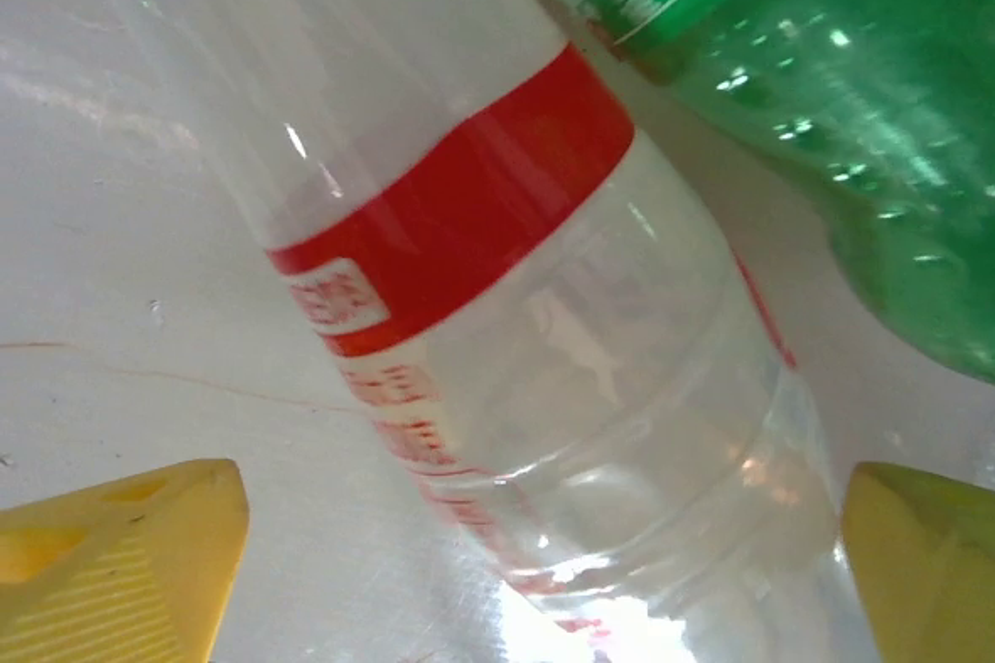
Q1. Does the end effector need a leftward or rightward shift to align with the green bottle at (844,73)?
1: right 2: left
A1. 1

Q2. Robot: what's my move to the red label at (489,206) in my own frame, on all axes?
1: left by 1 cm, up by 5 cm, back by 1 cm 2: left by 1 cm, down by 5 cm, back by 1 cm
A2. 1

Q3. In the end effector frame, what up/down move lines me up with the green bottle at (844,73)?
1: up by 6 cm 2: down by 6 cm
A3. 1

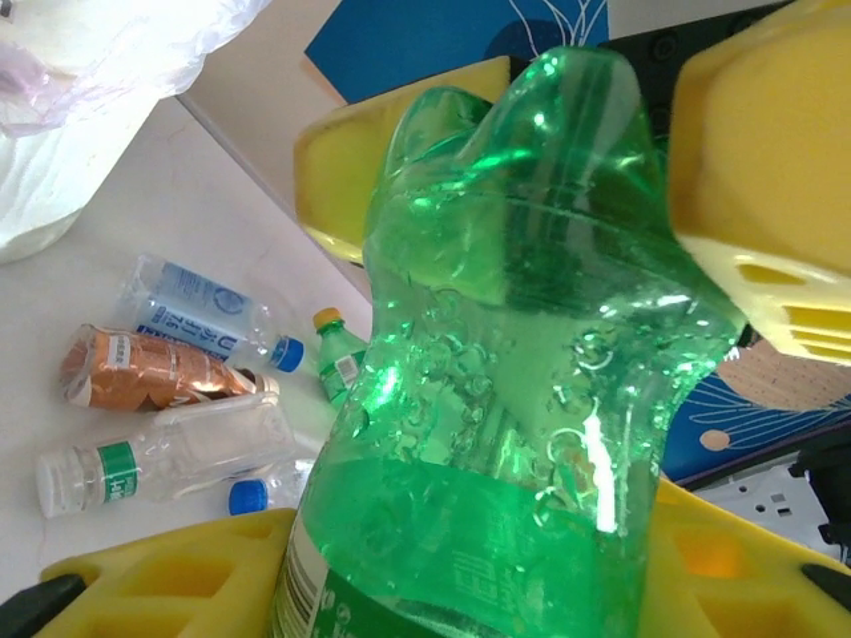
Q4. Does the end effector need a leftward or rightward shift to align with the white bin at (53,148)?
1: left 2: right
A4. 1

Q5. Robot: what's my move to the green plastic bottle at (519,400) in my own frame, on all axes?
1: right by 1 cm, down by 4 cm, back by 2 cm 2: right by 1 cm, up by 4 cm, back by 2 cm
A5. 2

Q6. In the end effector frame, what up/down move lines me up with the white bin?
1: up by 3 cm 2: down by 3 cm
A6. 1

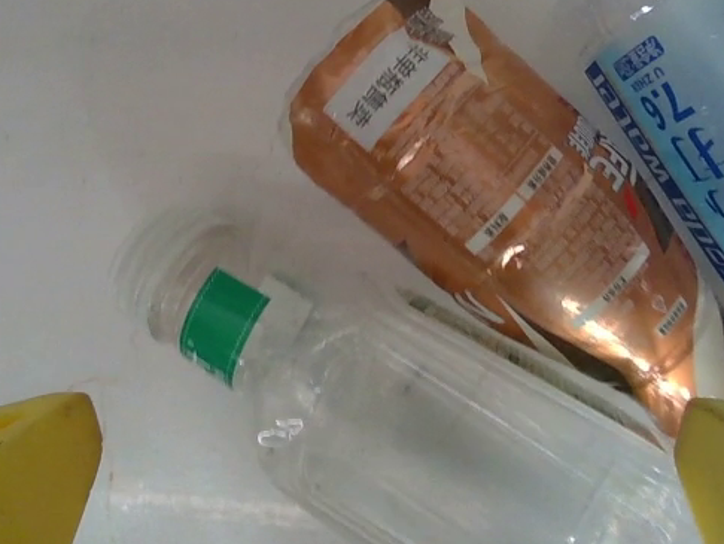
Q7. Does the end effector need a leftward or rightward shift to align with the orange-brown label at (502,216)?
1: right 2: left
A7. 1

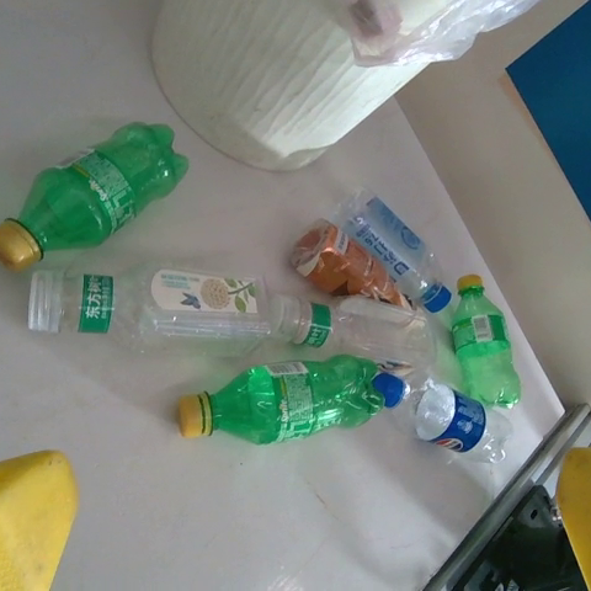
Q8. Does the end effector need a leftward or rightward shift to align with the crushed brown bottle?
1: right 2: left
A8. 1

